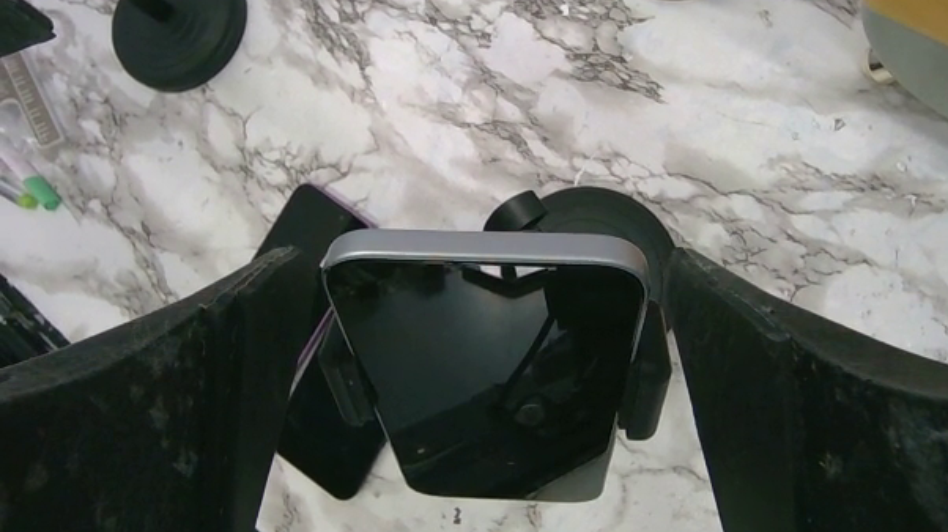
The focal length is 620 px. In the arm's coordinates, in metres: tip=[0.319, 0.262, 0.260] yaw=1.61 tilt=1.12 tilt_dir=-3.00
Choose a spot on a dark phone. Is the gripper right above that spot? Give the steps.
Dark phone: at (334, 452)
Where the gripper would land: (484, 263)
Gap right in the picture ≈ -0.164 m
Gap up in the picture ≈ -0.090 m
Picture right, in the arm's axes = (cos(yaw), sin(yaw)) = (cos(1.61), sin(1.61)) = (-0.039, 0.999)
Picture up, in the arm's axes = (-sin(yaw), cos(yaw)) = (-0.999, -0.039)
Move = gap right × picture right + gap up × picture up = -0.164 × (-0.039, 0.999) + (-0.090) × (-0.999, -0.039) = (0.096, -0.160) m
Goal = tip + move = (0.319, 0.262) + (0.096, -0.160) = (0.415, 0.102) m
Distance to move = √(0.096² + (-0.160)²) = 0.187 m
Lined up (within 0.02 m)? 0.187 ≥ 0.02, so no
